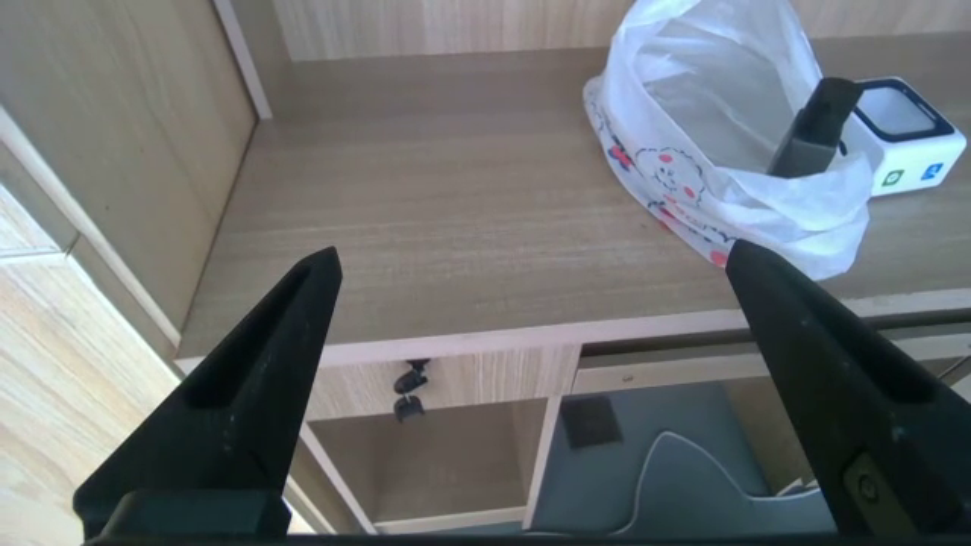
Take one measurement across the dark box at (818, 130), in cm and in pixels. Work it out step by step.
Actual size ≈ 3.5 cm
Endpoints: (796, 120), (841, 142)
Size in pixels = √((841 - 796)² + (142 - 120)²) = 50 px
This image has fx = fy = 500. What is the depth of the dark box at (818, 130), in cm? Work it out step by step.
Distance from the camera = focal length × actual size / size in pixels = 500 × 3.5 / 50 = 35.0 cm
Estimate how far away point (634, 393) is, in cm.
109.9
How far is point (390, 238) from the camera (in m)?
0.426
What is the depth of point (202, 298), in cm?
38.6
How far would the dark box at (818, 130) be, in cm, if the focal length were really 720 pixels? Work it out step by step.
Distance from the camera = focal length × actual size / size in pixels = 720 × 3.5 / 50 = 50.4 cm
